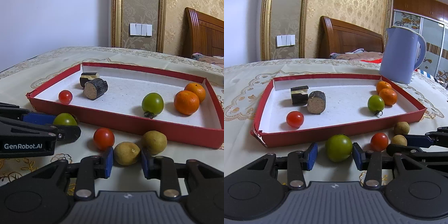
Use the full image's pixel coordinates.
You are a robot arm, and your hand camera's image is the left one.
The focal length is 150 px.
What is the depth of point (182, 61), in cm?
54.0
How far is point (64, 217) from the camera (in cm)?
4.0
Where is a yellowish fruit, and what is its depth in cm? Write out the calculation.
Location: (126, 153)
Edges: (127, 141), (127, 166)
Apparent size = 166 - 141 = 25 px
Physical size ≈ 2.4 cm
Depth = focal length * physical size / apparent size = 150 * 2.4 / 25 = 14.4 cm
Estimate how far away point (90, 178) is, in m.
0.071
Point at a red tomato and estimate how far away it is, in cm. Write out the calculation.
Location: (103, 138)
Edges: (94, 143), (113, 133)
Apparent size = sqrt((113 - 94)^2 + (143 - 133)^2) = 21 px
Physical size ≈ 2.5 cm
Depth = focal length * physical size / apparent size = 150 * 2.5 / 21 = 17.9 cm
